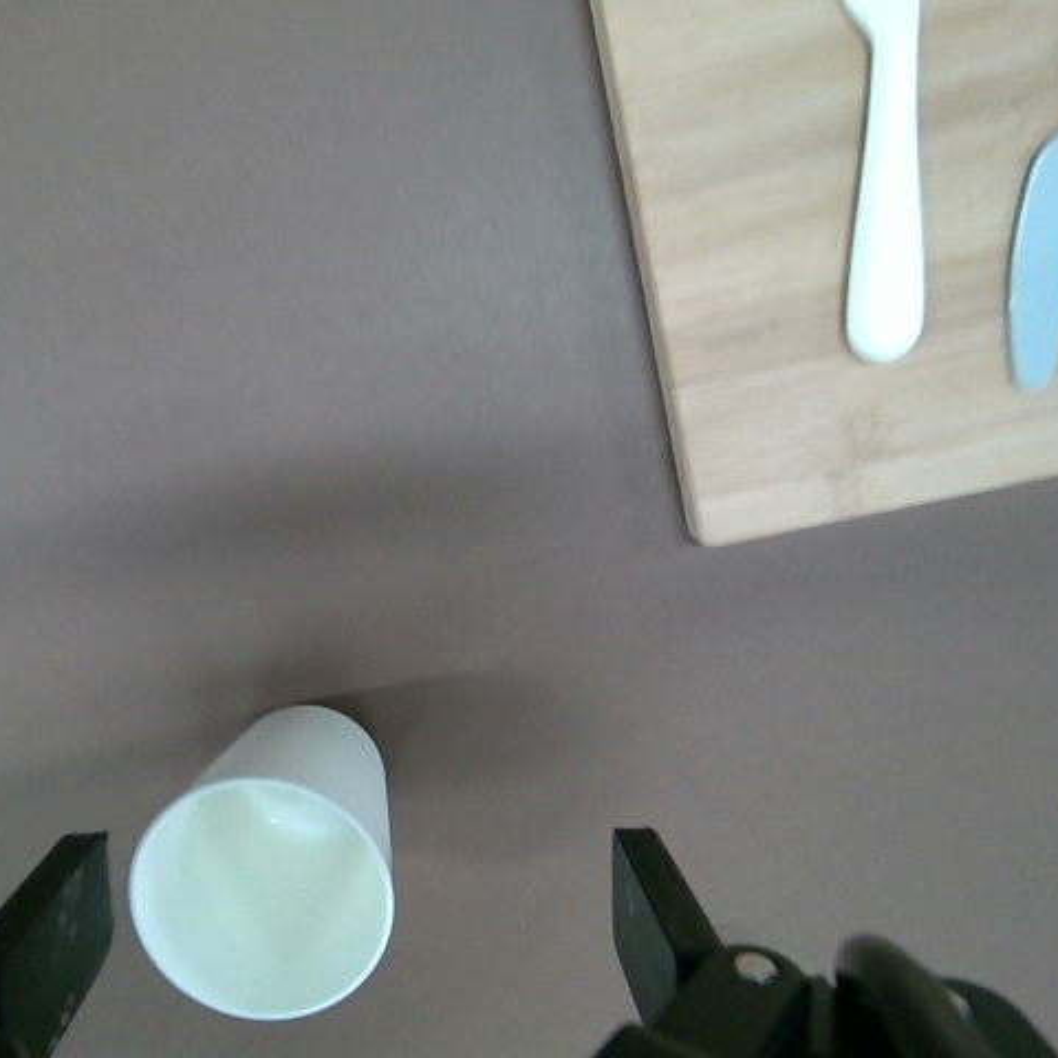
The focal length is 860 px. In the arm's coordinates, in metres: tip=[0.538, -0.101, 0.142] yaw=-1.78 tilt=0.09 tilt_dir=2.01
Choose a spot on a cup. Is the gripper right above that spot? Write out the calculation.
Cup: pixel (263, 871)
Going straight down, the gripper lands at: (411, 630)
Gap right in the picture ≈ -0.052 m
Gap up in the picture ≈ -0.079 m
Picture right, in the arm's axes = (cos(yaw), sin(yaw)) = (cos(-1.78), sin(-1.78)) = (-0.208, -0.978)
Picture up, in the arm's axes = (-sin(yaw), cos(yaw)) = (0.978, -0.208)
Move = gap right · picture right + gap up · picture up = -0.052 · (-0.208, -0.978) + (-0.079) · (0.978, -0.208) = (-0.066, 0.067) m
Goal = tip + move = (0.538, -0.101) + (-0.066, 0.067) = (0.472, -0.034) m
Length of the move = √((-0.066)² + 0.067²) = 0.094 m
Lined up (within 0.02 m)? 0.094 ≥ 0.02, so no
